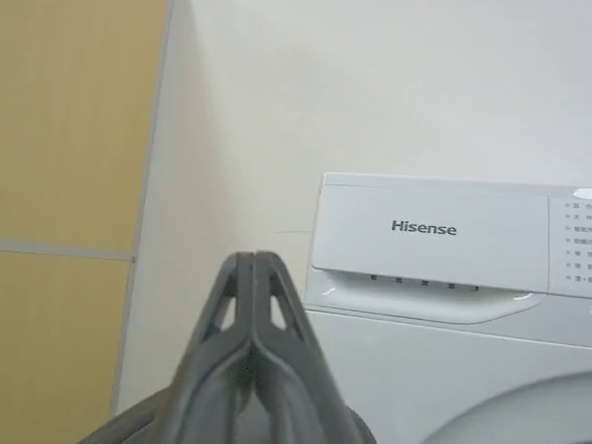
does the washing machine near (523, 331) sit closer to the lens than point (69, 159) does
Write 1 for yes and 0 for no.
1
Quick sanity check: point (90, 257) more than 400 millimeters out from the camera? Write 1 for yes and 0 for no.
1
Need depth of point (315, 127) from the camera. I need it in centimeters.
97.1
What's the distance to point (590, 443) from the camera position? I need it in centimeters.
39.4
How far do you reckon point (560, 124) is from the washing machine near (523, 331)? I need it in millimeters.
603
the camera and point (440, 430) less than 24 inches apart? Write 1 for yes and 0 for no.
1
